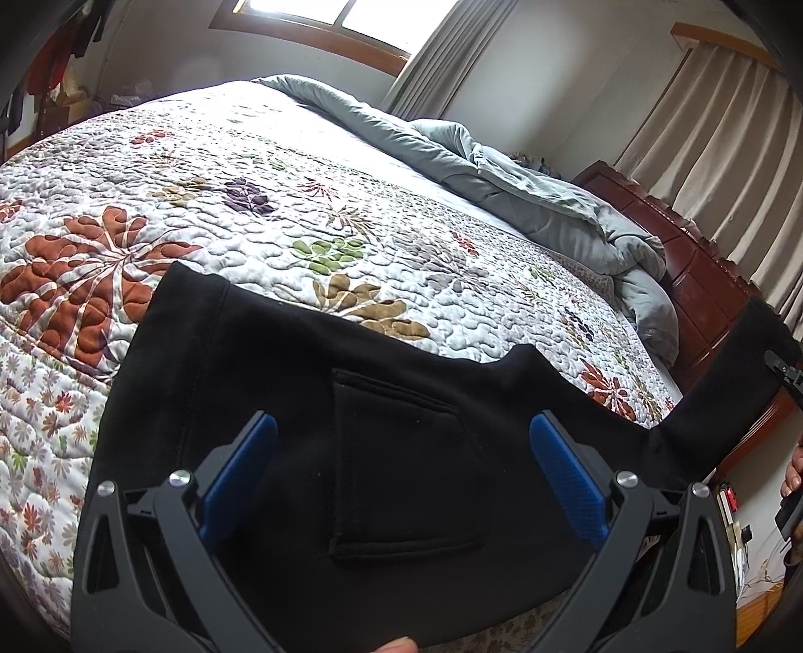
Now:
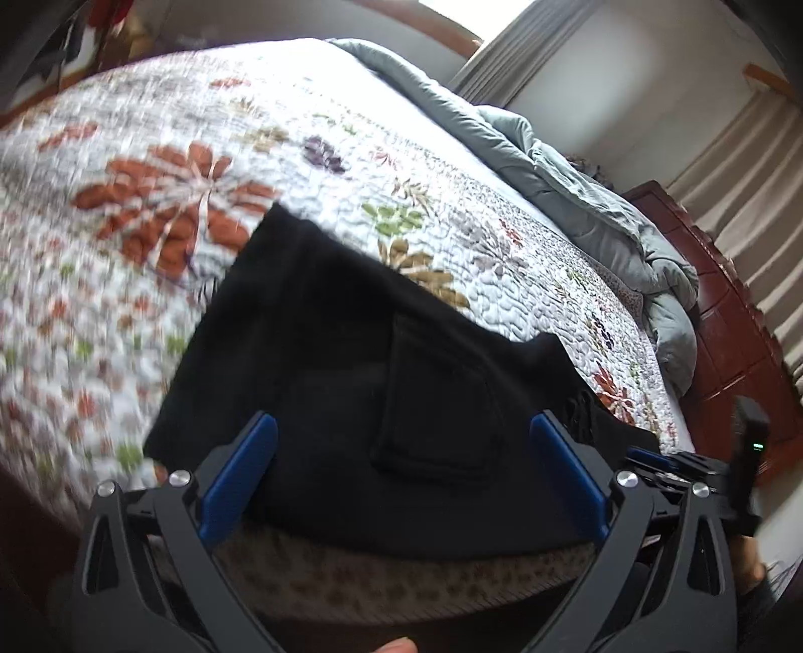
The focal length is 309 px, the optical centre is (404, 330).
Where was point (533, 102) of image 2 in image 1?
[467, 108]
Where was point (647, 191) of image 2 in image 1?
[595, 172]
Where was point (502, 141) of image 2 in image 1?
[441, 151]
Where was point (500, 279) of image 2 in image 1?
[459, 296]
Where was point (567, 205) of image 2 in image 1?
[518, 202]
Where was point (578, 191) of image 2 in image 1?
[527, 186]
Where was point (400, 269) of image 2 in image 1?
[341, 310]
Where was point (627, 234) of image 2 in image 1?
[584, 219]
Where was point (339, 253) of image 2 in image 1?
[252, 310]
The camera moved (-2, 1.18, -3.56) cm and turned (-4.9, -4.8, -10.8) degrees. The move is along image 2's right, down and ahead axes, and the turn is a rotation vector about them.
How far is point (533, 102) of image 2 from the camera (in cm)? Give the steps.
Match in image 1: (467, 108)
Lens distortion: too large to triangulate
Depth by eye ~ 147.1 cm
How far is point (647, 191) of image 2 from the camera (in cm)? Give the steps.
Match in image 1: (595, 172)
Lens distortion: too large to triangulate
Depth by eye ~ 135.5 cm
